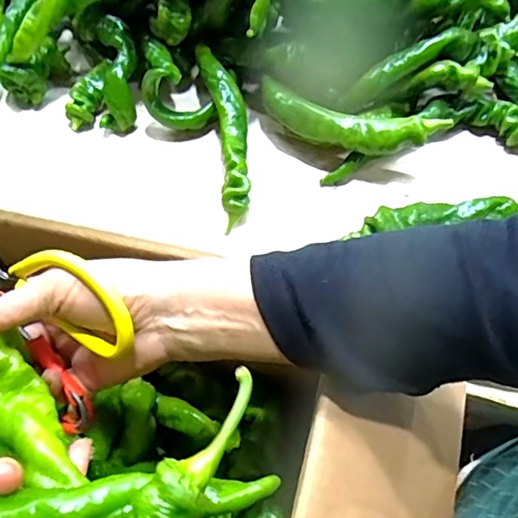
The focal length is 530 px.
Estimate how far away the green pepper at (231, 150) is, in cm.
55.4
